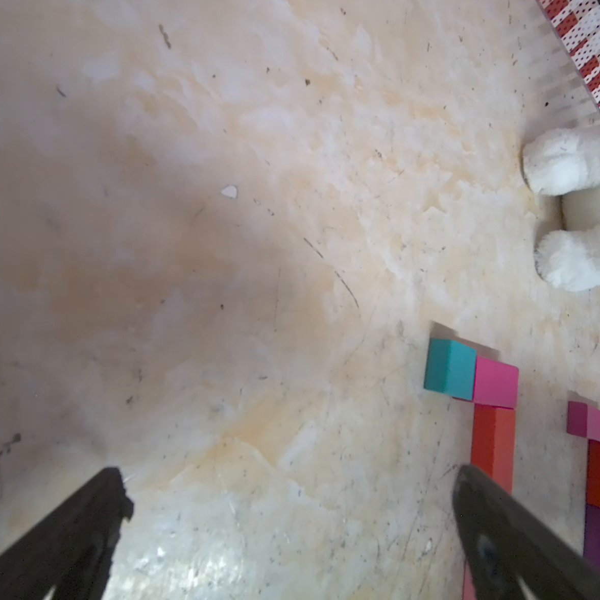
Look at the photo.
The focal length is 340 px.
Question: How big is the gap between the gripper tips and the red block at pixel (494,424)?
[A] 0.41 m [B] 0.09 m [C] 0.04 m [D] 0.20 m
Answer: [D] 0.20 m

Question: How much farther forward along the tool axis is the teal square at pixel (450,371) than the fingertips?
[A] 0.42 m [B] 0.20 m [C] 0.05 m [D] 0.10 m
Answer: [D] 0.10 m

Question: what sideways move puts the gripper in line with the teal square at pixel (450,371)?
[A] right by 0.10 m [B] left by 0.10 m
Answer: [A] right by 0.10 m

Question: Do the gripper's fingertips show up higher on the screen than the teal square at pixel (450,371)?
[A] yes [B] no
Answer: [B] no

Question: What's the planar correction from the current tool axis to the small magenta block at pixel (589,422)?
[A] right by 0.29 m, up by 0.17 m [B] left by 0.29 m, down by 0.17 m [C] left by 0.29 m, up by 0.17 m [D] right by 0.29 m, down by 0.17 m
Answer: [D] right by 0.29 m, down by 0.17 m

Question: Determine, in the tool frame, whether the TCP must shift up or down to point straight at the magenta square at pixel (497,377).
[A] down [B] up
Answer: [A] down

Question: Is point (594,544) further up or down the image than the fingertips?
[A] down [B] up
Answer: [A] down

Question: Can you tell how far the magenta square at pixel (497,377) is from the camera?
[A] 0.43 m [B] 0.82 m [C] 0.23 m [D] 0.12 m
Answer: [C] 0.23 m

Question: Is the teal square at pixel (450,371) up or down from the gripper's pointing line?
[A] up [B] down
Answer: [B] down

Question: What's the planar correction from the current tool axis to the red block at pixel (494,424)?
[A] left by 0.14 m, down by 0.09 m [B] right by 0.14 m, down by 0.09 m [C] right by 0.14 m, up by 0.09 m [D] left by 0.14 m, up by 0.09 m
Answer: [B] right by 0.14 m, down by 0.09 m

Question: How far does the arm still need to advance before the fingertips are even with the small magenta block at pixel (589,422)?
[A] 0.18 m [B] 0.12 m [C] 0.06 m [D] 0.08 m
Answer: [A] 0.18 m

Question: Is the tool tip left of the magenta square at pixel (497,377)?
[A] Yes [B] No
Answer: [A] Yes

